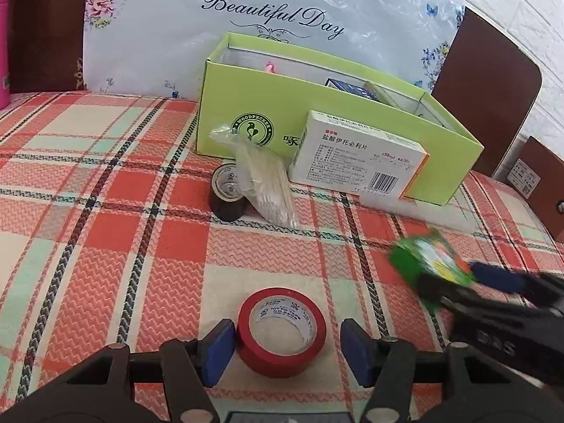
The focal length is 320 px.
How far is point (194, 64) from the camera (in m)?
0.332
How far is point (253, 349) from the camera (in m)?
0.142
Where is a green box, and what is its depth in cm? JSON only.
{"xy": [268, 106], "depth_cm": 23.4}
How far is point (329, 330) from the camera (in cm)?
18.1
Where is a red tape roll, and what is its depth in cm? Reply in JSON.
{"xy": [289, 305], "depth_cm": 16.5}
